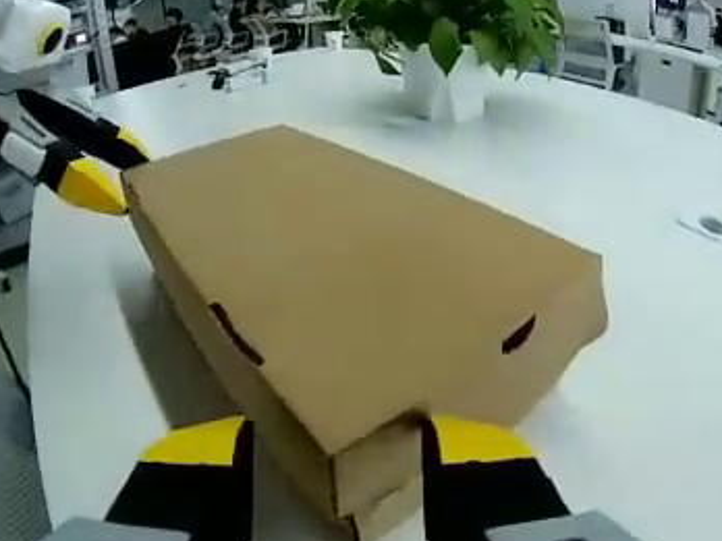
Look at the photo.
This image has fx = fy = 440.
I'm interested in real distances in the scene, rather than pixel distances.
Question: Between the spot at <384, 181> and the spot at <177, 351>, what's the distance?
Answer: 178 mm

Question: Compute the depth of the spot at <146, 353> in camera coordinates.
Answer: 273 mm

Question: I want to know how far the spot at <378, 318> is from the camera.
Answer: 143 mm

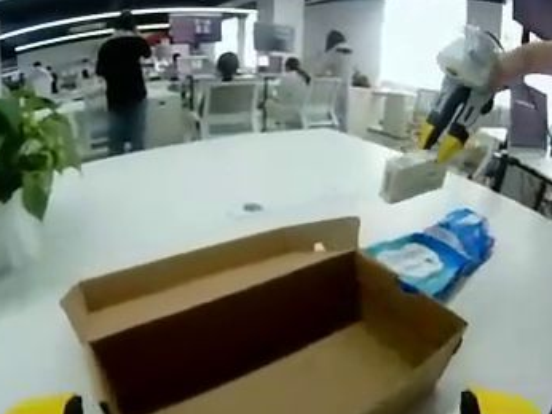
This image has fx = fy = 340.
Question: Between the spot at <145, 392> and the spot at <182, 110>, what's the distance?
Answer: 3056 mm

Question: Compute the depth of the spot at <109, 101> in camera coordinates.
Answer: 2439 mm

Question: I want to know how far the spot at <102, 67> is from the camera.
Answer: 2256 mm

